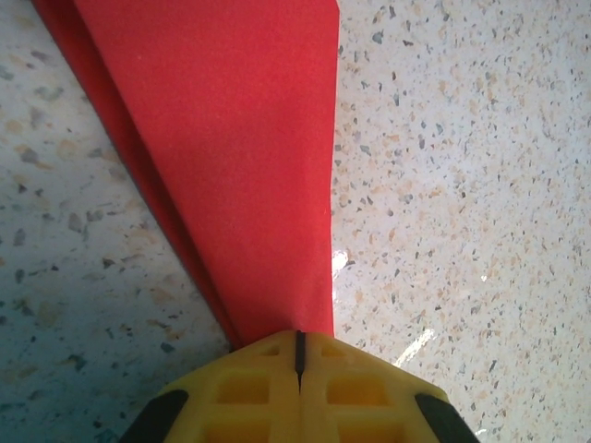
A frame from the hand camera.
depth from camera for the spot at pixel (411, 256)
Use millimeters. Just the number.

116

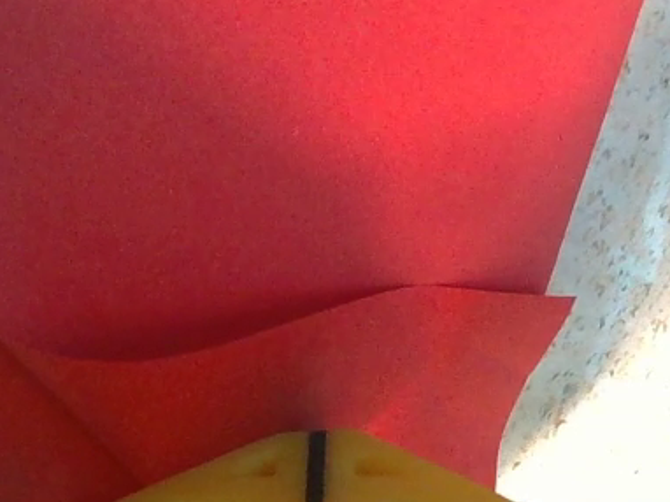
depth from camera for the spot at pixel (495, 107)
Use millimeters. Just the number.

95

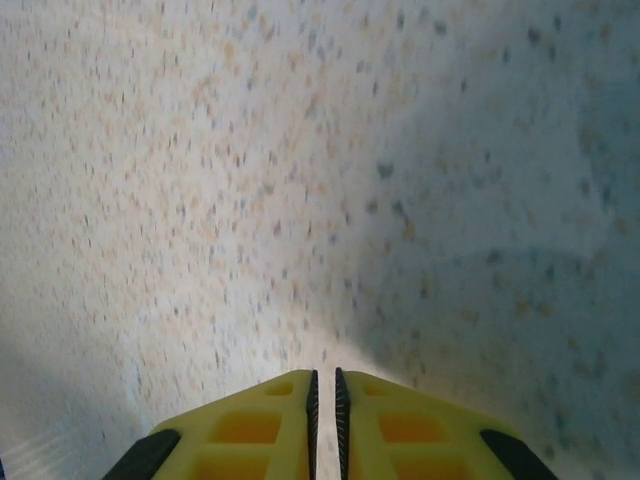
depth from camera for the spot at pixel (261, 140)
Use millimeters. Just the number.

109

